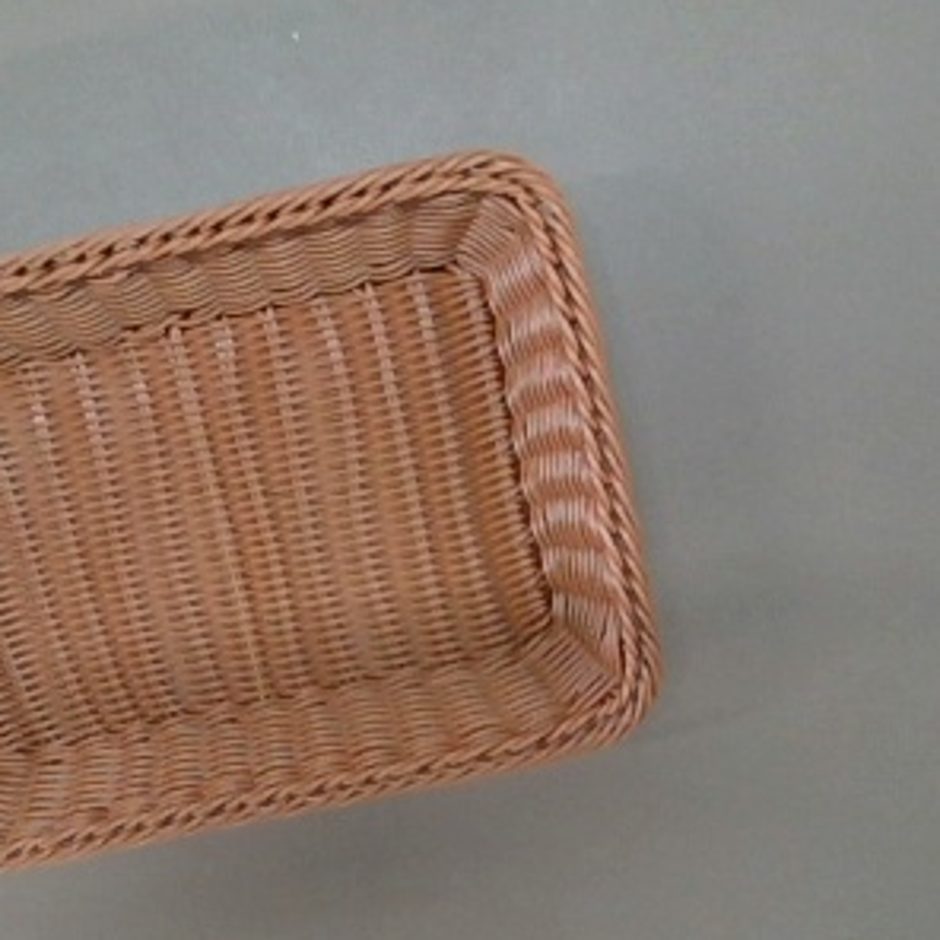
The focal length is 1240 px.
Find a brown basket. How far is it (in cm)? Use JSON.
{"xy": [223, 516], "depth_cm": 54.9}
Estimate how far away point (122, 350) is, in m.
0.536
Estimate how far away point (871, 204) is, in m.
0.530
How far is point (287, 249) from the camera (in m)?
0.491
